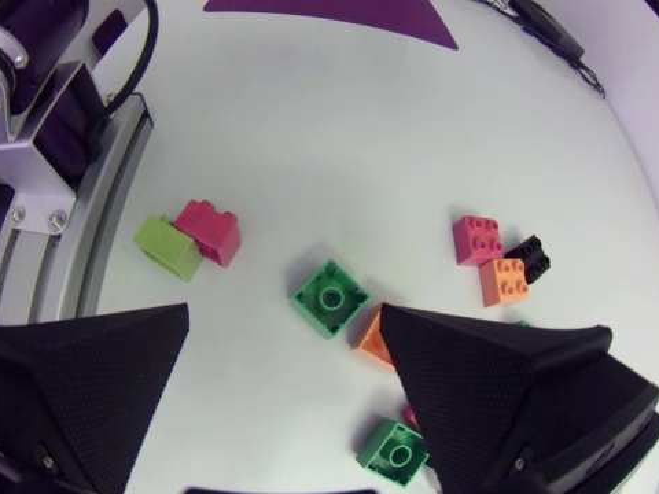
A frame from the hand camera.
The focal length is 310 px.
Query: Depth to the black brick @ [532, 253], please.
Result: 20.8 cm
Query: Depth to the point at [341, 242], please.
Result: 20.4 cm
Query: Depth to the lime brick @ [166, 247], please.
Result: 14.8 cm
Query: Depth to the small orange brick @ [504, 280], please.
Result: 19.5 cm
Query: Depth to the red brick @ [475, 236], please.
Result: 20.4 cm
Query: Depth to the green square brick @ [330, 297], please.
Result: 17.3 cm
